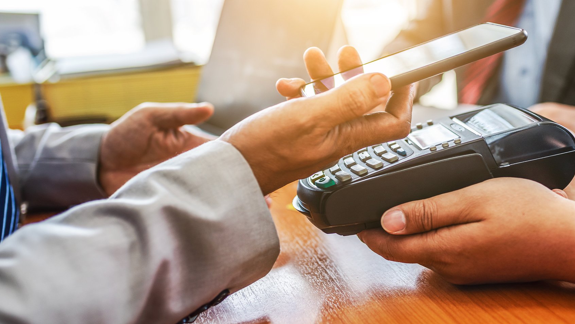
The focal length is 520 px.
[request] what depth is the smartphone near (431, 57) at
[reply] Roughly 317 millimetres.
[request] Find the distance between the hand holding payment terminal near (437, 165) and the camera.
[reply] Depth: 306 millimetres.
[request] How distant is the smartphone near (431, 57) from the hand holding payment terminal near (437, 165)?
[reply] About 67 millimetres.
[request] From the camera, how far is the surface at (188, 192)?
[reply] Approximately 276 millimetres.
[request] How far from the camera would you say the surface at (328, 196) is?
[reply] Roughly 307 millimetres.
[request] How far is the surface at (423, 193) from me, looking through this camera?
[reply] 309 millimetres from the camera.
